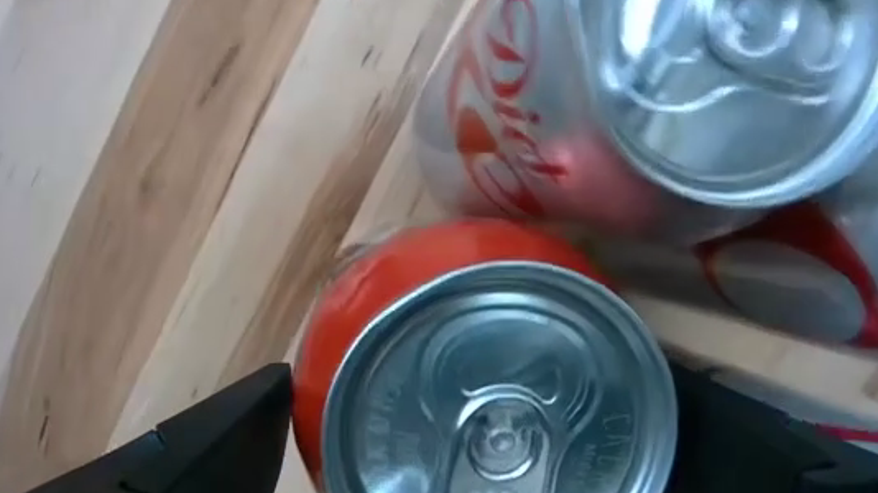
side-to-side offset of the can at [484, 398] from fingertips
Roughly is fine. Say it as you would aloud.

Right by three millimetres.

